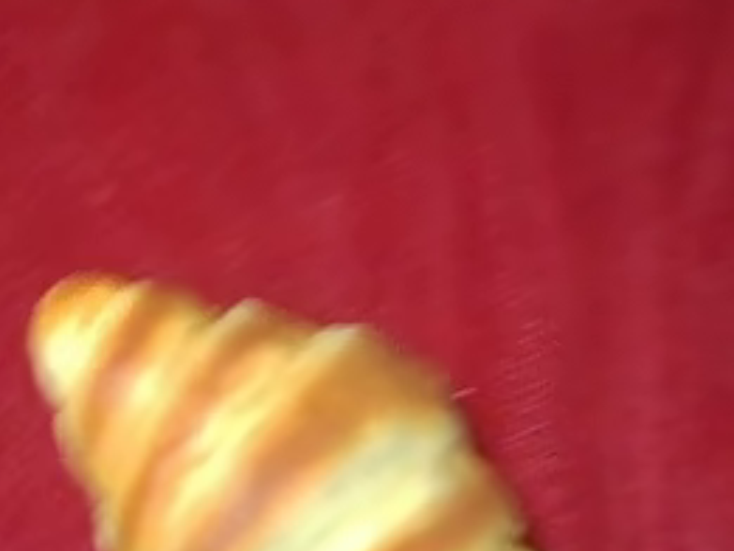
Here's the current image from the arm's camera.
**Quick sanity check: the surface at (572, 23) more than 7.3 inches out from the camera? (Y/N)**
Y

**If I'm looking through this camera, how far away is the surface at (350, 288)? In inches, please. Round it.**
16 inches

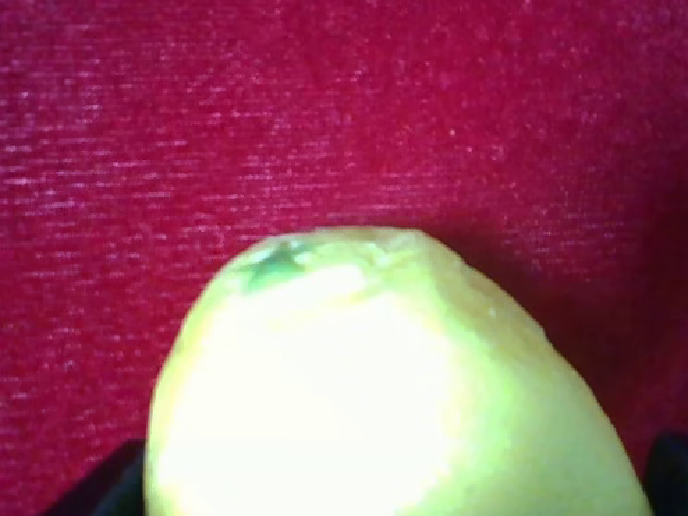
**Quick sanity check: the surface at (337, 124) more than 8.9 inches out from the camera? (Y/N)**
N

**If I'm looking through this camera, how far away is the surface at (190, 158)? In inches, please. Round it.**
5 inches

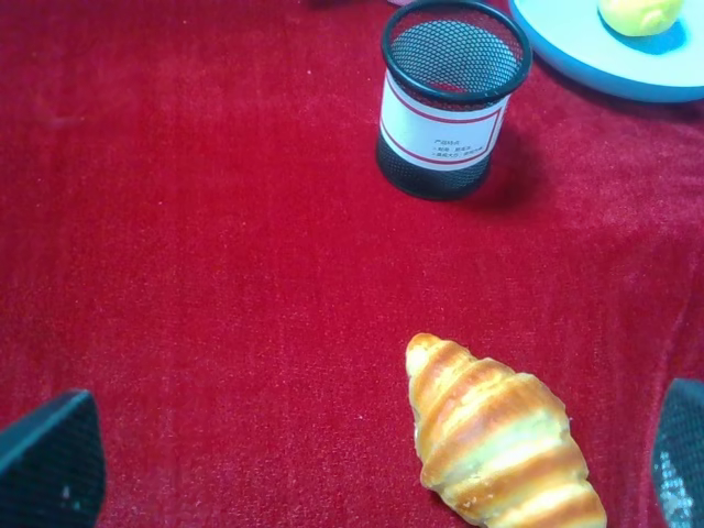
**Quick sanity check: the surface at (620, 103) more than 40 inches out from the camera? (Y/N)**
N

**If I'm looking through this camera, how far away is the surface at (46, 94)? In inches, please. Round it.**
20 inches

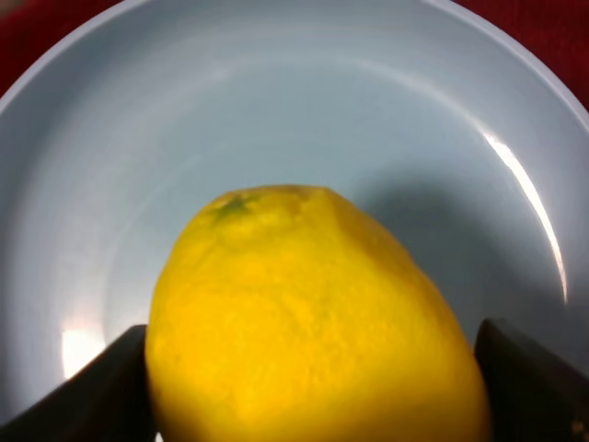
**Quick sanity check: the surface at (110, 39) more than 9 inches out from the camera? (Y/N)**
N

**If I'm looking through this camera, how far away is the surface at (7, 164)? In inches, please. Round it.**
7 inches

